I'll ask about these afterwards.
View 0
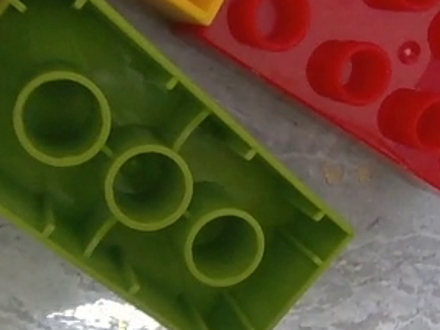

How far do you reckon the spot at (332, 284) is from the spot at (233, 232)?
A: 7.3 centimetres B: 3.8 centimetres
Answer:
B
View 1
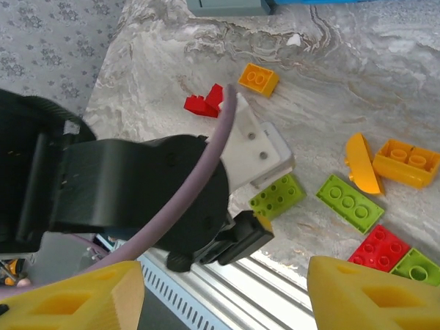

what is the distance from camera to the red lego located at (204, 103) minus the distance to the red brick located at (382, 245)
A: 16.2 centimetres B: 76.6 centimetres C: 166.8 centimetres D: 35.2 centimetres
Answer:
A
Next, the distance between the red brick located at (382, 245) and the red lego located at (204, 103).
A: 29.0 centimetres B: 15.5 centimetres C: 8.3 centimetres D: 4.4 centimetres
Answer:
A
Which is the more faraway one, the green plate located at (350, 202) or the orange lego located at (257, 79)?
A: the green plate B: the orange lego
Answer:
B
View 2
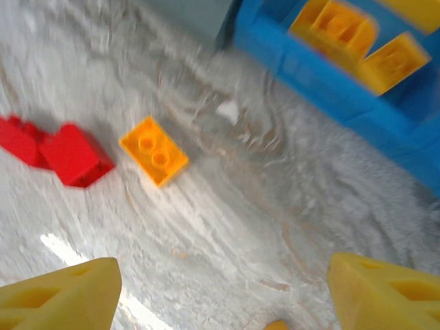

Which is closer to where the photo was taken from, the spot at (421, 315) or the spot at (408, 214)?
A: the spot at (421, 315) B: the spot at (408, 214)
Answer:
A
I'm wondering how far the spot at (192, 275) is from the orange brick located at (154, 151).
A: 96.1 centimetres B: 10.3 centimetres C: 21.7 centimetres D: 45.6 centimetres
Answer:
B
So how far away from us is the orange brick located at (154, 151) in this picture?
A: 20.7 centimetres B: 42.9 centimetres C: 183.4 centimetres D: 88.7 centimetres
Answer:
A
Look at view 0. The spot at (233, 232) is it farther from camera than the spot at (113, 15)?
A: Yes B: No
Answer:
A
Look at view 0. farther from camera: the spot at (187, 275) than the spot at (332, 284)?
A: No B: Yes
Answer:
A
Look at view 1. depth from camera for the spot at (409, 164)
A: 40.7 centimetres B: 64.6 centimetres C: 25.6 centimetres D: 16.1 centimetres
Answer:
C
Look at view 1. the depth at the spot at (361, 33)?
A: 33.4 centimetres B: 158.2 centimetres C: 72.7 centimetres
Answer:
A
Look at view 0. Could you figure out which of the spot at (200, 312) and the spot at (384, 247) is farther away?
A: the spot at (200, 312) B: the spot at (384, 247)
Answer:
B
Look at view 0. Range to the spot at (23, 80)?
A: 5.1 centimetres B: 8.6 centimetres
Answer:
B
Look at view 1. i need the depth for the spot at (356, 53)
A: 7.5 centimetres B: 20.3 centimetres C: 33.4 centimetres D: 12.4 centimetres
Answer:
C
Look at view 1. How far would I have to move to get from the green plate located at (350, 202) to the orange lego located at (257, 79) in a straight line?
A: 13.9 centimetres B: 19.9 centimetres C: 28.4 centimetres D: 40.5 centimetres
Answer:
B
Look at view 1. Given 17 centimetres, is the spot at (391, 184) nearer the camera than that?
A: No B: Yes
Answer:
A
